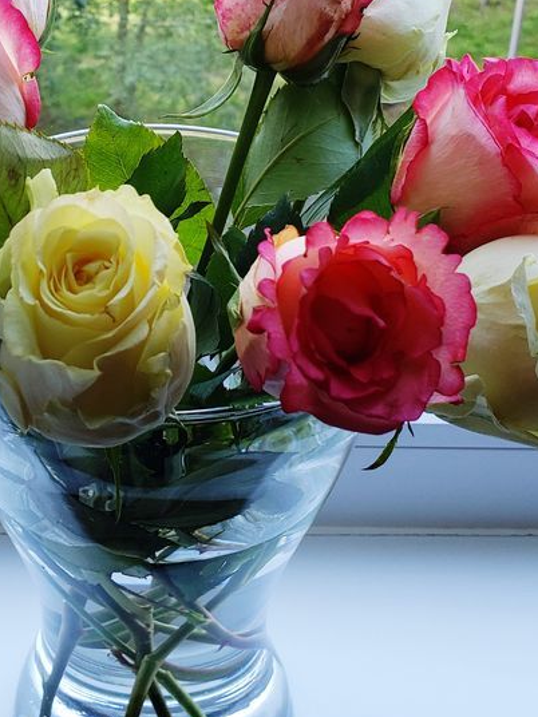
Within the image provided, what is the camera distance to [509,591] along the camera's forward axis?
0.85 meters

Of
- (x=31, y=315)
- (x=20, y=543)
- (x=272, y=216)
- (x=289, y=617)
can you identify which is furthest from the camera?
(x=289, y=617)

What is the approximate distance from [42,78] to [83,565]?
0.33 m

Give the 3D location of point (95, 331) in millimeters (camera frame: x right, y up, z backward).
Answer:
(-49, 8, -384)

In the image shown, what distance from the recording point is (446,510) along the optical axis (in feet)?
2.87

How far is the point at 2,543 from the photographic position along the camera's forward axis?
2.77 ft

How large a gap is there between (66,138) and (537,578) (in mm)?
437

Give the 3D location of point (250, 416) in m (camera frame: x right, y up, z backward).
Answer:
(-0.01, -0.02, -0.49)

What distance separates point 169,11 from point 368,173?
333mm

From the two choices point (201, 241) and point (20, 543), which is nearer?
point (201, 241)

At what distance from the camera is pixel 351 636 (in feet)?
2.66

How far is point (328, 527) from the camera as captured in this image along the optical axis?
0.88m

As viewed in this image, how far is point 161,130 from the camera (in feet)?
2.02

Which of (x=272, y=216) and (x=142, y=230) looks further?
(x=272, y=216)

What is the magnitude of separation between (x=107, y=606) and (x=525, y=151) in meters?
0.27

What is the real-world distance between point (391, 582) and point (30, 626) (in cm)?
22

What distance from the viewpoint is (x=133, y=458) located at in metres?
0.50

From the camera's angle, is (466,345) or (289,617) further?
(289,617)

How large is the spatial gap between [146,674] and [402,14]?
0.98 ft

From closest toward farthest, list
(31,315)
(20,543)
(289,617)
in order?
(31,315), (20,543), (289,617)

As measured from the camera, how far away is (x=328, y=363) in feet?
1.28

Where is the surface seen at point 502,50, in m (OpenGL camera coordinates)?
(0.14, 0.18, -0.79)

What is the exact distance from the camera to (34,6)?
477 millimetres
